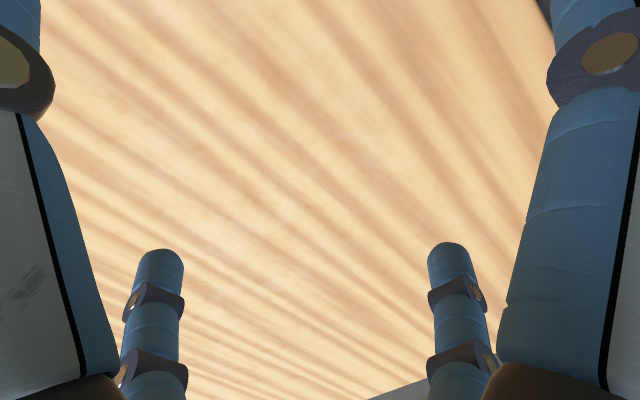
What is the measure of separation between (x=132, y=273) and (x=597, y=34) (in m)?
0.648

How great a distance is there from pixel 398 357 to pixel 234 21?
0.697 m

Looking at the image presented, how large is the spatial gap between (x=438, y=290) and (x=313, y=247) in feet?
1.404

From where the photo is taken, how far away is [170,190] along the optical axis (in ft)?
1.648

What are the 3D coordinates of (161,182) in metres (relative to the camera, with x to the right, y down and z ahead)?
(-0.187, -0.021, 0.493)

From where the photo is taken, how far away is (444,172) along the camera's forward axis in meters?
0.497

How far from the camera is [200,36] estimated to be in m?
0.375

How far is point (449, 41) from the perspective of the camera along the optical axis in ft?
1.267

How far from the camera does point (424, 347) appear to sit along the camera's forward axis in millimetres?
803

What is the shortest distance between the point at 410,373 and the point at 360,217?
1.639 ft

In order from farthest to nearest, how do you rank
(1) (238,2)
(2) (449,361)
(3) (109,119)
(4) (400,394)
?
(4) (400,394) → (3) (109,119) → (1) (238,2) → (2) (449,361)

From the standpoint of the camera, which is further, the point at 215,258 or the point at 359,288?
the point at 359,288

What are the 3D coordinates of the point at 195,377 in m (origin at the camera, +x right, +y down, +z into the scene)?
(-0.256, 0.365, 0.861)

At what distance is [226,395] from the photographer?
36.62 inches

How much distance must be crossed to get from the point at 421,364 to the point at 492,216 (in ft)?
1.428

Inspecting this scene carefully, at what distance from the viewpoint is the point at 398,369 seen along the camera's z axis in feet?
2.843

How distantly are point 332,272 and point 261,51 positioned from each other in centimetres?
35.1

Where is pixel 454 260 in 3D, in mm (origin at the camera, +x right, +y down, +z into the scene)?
(54, 24, 168)

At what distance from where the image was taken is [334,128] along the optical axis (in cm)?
44.9

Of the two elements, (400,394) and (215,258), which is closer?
(215,258)

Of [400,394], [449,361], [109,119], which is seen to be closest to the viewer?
[449,361]

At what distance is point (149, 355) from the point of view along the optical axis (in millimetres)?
128

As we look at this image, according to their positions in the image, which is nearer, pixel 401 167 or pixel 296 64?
pixel 296 64
